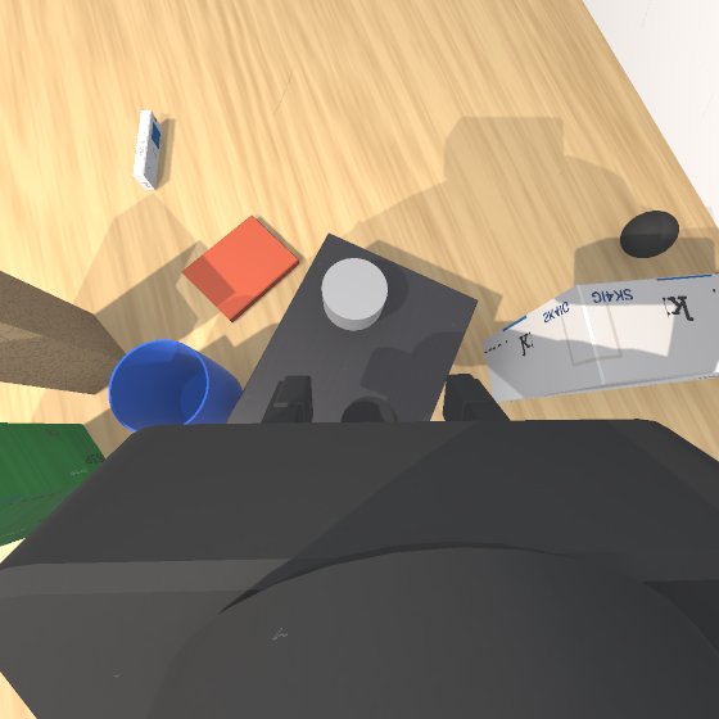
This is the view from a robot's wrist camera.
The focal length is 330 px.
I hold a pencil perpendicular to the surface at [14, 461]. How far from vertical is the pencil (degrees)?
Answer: 90
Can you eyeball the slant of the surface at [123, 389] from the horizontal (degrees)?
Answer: 90
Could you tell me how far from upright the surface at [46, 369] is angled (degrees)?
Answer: 0
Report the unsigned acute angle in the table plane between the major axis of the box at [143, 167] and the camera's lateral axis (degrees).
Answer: 88
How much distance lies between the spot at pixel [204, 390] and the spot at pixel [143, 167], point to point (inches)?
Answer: 6
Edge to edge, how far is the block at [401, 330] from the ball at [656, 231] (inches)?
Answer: 6
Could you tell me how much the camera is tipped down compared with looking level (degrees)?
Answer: 78
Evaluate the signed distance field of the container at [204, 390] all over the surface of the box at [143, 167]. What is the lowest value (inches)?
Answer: 6
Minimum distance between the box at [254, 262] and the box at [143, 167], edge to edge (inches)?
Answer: 3
